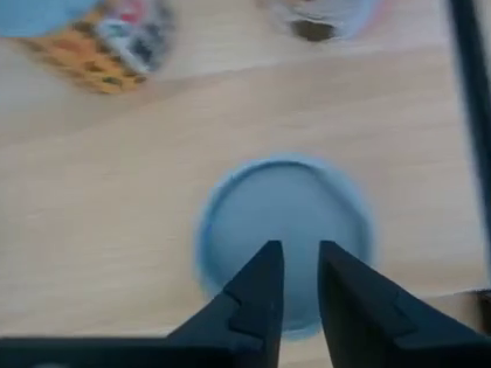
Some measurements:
EE-frame delta to the orange-labelled can at column 118, row 28: Left by 7 cm, up by 6 cm and forward by 5 cm
